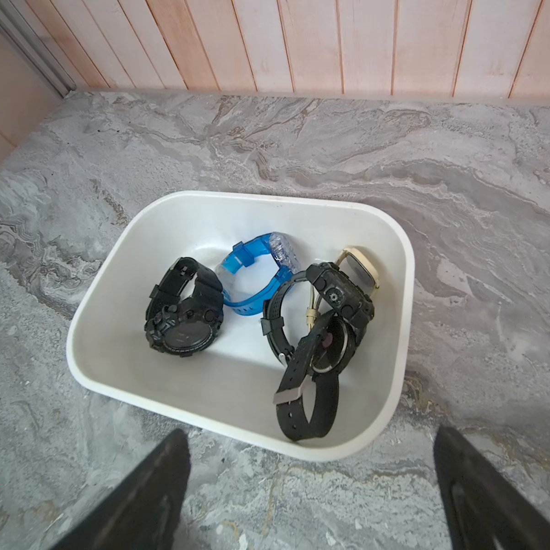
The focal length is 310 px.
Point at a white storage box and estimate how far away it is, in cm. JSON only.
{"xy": [215, 388], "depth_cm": 25.3}
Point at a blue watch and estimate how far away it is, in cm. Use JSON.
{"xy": [270, 243], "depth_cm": 27.1}
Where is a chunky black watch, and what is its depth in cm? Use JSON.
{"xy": [182, 325], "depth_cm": 24.0}
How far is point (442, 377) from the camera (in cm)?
23.1
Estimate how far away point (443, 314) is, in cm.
25.3
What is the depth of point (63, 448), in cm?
26.3
